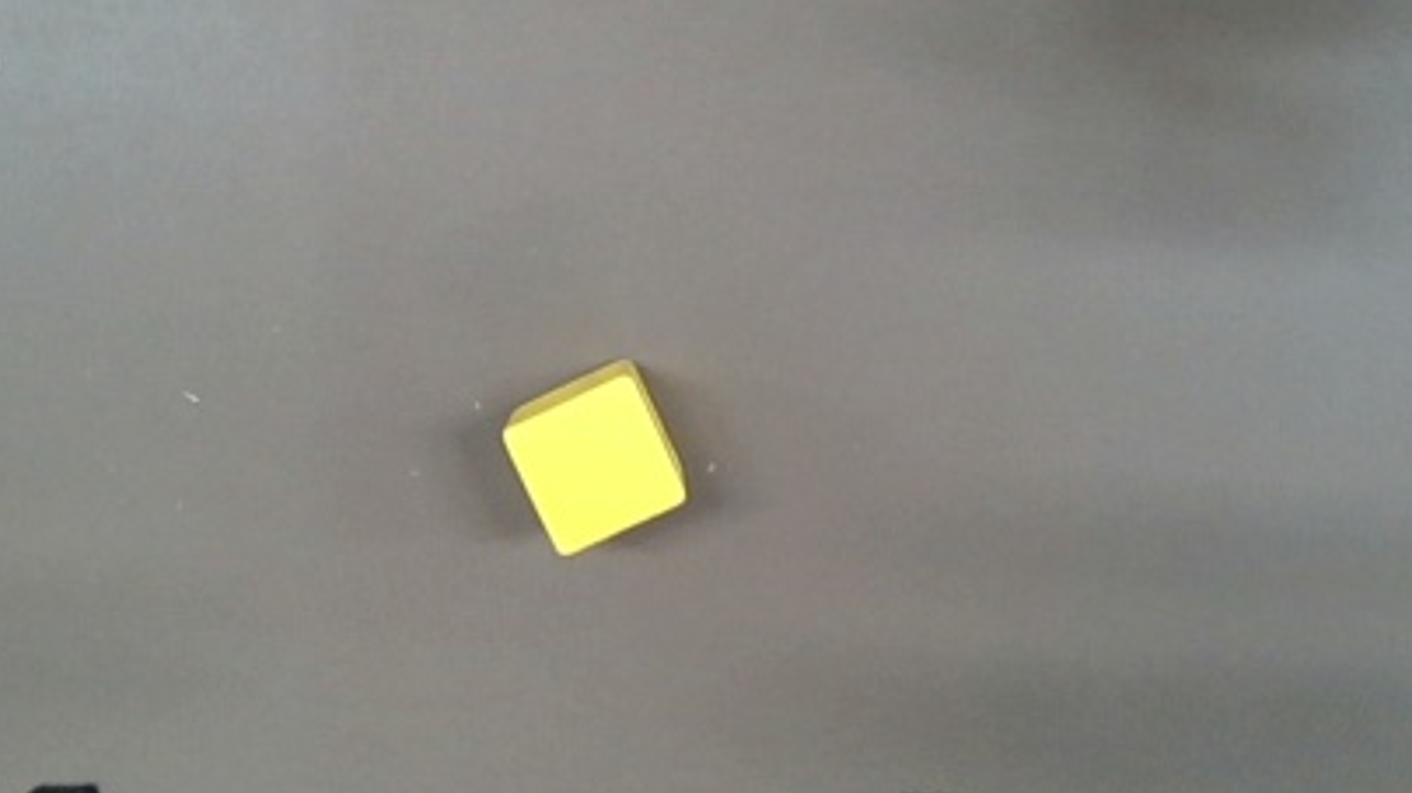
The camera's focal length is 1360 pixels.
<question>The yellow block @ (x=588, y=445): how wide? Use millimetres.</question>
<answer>It's about 51 mm across.</answer>
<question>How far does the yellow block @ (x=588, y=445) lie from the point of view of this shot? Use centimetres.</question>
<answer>46.8 cm or so.</answer>
